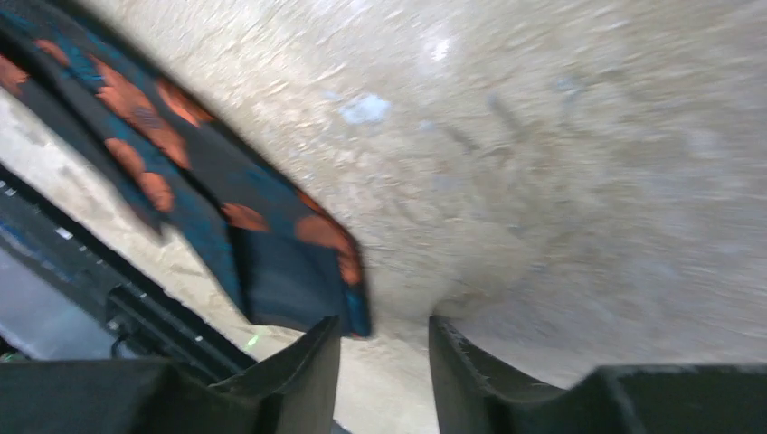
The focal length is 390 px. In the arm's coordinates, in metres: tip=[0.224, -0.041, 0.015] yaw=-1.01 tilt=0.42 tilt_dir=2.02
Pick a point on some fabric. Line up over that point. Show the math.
Fabric: at (195, 183)
Where the gripper would land: (395, 297)
Gap right in the image ≈ -0.085 m
Gap up in the image ≈ 0.033 m
Image right, in the arm's axes = (cos(yaw), sin(yaw)) = (cos(-1.01), sin(-1.01)) = (0.532, -0.847)
Image up, in the arm's axes = (-sin(yaw), cos(yaw)) = (0.847, 0.532)
Move = gap right * image right + gap up * image up = -0.085 * (0.532, -0.847) + 0.033 * (0.847, 0.532) = (-0.017, 0.090) m
Goal = tip + move = (0.224, -0.041) + (-0.017, 0.090) = (0.207, 0.049) m
Length of the move = sqrt((-0.017)^2 + 0.090^2) = 0.092 m
Lined up already (within 0.02 m)? 0.092 >= 0.02, so no
